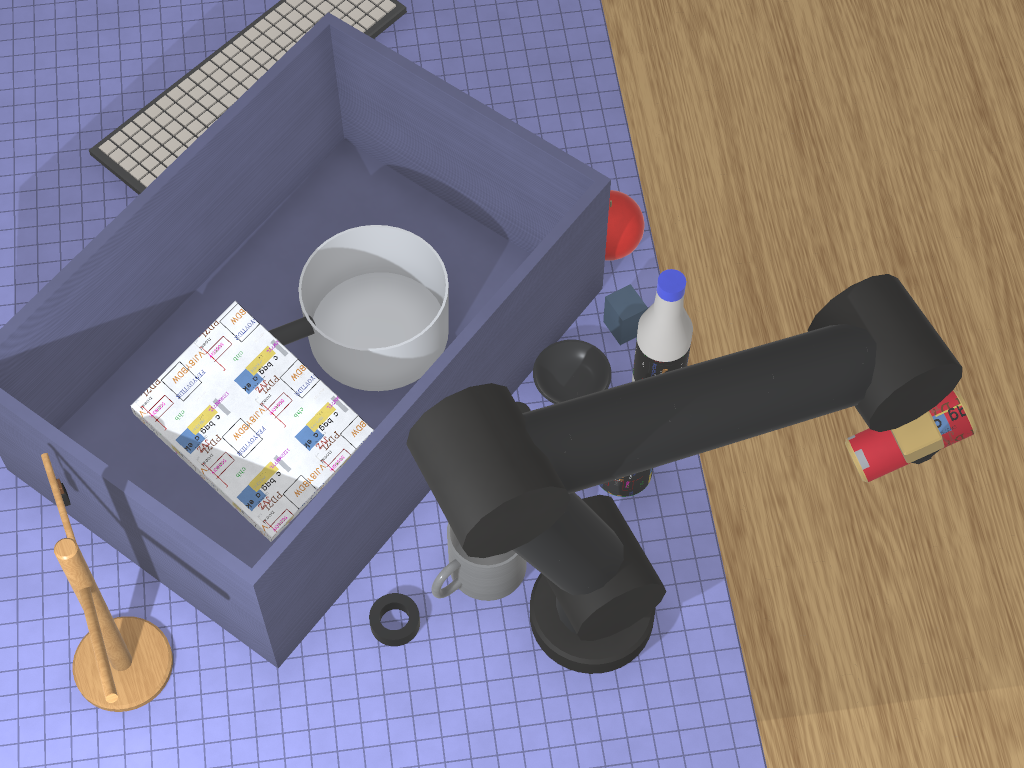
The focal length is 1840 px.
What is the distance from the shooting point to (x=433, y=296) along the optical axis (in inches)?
86.25

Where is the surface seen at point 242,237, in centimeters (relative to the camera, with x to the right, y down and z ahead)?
(-32.6, -17.7, 222.6)

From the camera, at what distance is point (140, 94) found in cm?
235.1

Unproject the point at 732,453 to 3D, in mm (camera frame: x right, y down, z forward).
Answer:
(359, 113, 2998)

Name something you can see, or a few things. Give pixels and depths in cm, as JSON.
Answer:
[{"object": "bowl", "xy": [571, 370], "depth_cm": 214.4}, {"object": "box", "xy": [252, 420], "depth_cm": 194.4}]

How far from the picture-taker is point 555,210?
211.3 centimetres

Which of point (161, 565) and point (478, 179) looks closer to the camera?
point (161, 565)

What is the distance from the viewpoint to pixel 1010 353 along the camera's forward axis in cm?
309.2

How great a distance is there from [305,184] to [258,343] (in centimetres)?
37.8

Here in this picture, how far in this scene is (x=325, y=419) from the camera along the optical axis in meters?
1.955

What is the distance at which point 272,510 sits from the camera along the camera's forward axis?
1.931 meters

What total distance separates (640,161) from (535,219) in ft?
3.839

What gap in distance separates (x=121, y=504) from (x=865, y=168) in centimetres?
182.1

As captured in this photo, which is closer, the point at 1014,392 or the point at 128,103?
the point at 128,103

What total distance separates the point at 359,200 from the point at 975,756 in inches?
49.92

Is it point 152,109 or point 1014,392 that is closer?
point 152,109

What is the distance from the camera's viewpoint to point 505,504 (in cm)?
151.2

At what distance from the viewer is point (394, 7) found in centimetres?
240.5
